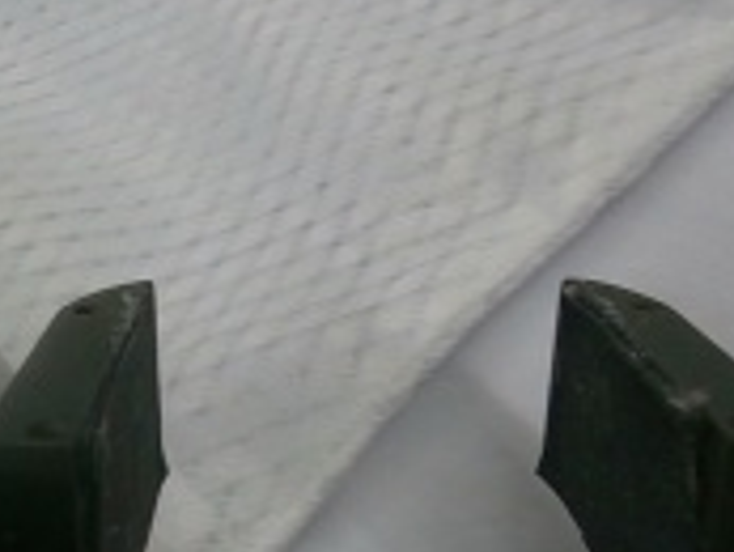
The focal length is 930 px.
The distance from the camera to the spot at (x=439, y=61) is 16.4 cm.
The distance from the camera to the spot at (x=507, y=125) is 15.5 cm.
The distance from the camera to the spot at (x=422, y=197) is 15.0 cm.
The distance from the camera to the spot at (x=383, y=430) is 13.2 cm.
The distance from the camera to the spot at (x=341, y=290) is 14.4 cm.
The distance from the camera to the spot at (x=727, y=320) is 13.2 cm.
